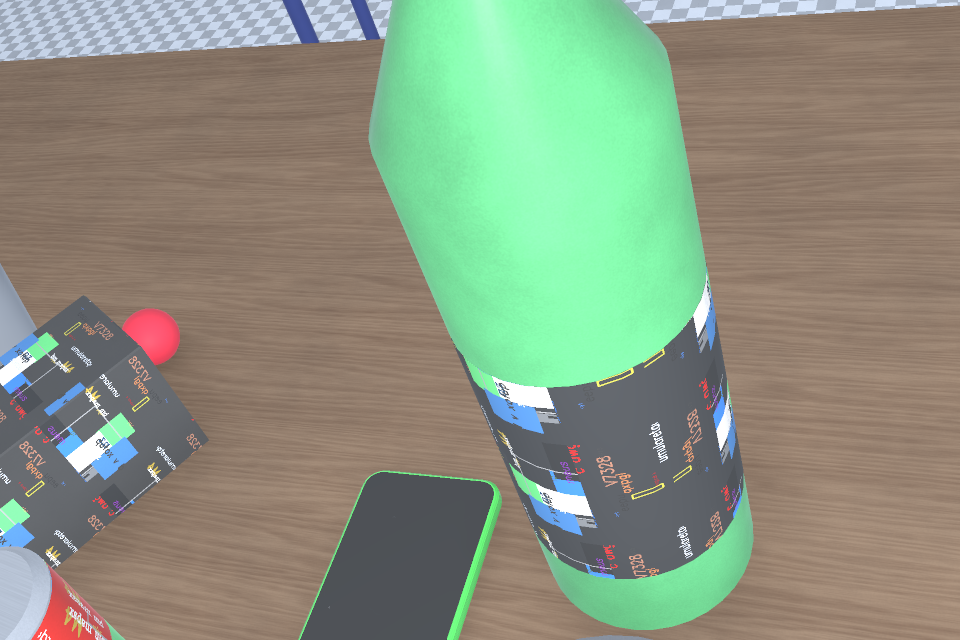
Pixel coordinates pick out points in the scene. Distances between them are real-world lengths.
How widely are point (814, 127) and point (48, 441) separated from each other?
0.435 m

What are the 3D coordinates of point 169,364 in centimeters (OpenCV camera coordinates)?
(-17.7, 2.5, 64.0)

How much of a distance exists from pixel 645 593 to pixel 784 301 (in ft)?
0.607

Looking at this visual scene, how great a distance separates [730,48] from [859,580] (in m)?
0.376

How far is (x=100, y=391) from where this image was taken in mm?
532

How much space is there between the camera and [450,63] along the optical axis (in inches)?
11.06

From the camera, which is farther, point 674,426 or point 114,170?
point 114,170

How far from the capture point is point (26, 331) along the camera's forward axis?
2.002 feet

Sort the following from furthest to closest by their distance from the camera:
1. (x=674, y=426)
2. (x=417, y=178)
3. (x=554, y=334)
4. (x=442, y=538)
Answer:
(x=442, y=538) > (x=674, y=426) > (x=554, y=334) > (x=417, y=178)

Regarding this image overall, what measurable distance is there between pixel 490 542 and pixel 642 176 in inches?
9.63

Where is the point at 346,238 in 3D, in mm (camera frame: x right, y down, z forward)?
(-80, -49, 675)

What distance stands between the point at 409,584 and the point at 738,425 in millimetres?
163

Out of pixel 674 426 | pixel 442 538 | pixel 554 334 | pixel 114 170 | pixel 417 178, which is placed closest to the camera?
pixel 417 178

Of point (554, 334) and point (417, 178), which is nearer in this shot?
point (417, 178)

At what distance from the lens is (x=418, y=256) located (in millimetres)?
335

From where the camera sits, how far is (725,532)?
426mm

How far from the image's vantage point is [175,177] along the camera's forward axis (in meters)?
0.772

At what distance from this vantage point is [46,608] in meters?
0.372

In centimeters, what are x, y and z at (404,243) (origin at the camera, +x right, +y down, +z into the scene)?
(-4.4, -4.5, 65.7)

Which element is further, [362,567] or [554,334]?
[362,567]

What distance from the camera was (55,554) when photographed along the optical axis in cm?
55.3

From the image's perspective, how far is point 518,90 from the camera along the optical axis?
0.280 meters

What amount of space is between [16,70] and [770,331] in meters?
0.710
